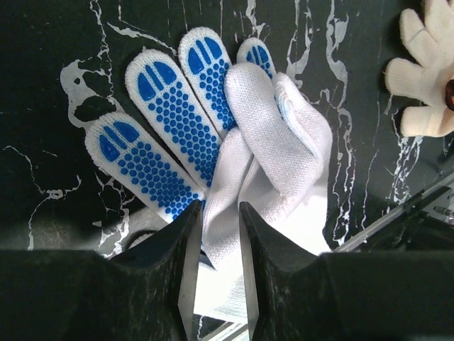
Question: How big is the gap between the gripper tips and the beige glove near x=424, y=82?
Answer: 25.3 cm.

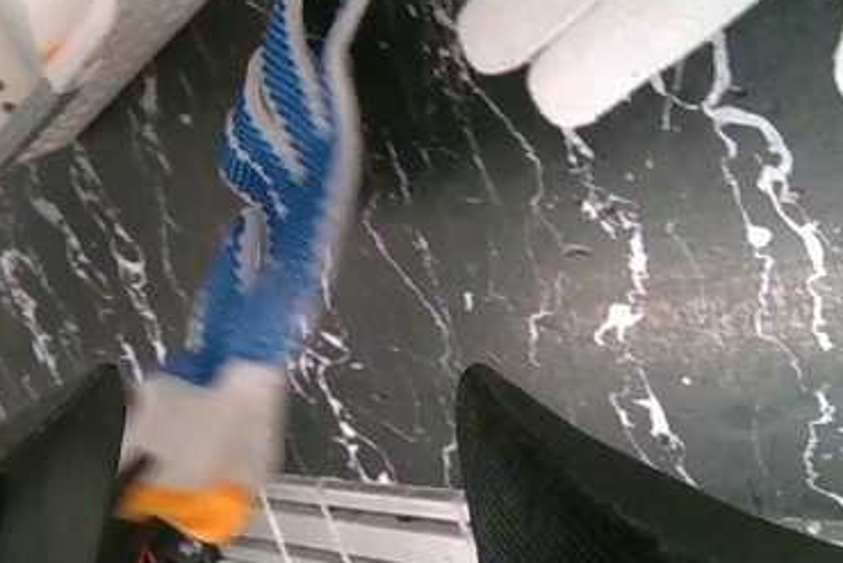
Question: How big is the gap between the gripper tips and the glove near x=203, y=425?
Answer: 12.3 cm.

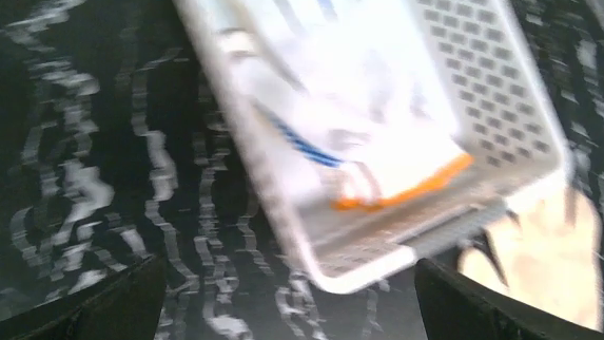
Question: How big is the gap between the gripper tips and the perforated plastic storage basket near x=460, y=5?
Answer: 28.2 cm.

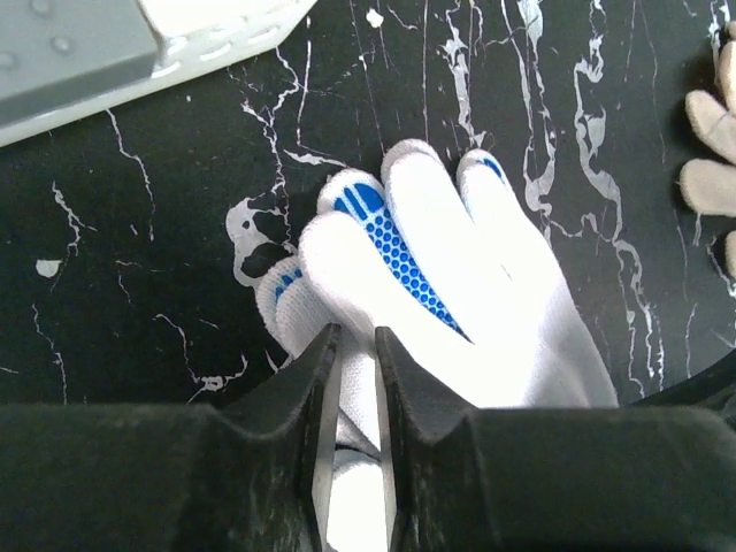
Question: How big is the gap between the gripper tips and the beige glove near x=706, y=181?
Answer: 23.3 cm.

